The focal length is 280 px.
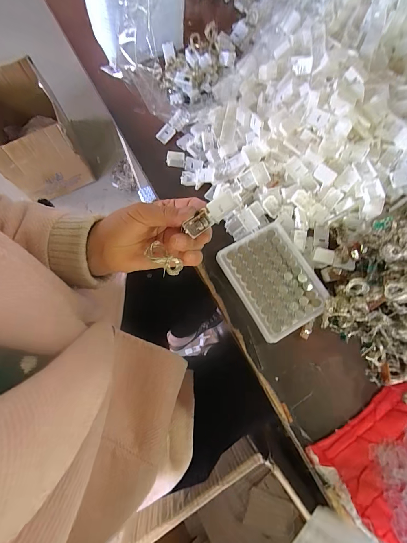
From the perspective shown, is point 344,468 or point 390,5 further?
point 390,5

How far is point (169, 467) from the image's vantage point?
40.1 centimetres

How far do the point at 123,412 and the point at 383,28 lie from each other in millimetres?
620

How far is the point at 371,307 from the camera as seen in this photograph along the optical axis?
1.082ft

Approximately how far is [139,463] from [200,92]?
530 mm

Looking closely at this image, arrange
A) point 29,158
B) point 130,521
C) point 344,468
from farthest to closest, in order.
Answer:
point 29,158, point 130,521, point 344,468

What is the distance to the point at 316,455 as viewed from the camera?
12.50 inches

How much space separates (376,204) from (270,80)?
0.741 feet

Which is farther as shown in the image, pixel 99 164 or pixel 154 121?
pixel 99 164

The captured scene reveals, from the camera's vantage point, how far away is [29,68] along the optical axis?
103.7cm

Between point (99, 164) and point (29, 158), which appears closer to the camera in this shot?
point (29, 158)

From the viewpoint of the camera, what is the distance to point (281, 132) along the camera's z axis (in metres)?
0.360

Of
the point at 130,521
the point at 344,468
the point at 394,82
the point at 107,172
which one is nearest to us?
the point at 344,468

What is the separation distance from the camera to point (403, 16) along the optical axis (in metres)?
0.381

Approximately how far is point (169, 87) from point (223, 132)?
129 millimetres

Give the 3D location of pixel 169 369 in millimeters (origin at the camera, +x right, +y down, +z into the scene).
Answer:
(-46, 133, 383)

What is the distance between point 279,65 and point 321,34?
0.216 ft

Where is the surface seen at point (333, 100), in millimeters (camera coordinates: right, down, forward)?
(148, -194, 320)

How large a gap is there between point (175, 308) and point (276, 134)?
0.576 m

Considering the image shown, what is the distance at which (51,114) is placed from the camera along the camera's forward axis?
45.97 inches

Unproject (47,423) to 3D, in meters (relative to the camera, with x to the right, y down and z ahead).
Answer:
(-0.096, 0.093, 0.173)

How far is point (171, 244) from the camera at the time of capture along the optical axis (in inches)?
10.05

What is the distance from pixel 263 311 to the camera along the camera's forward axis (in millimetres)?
345
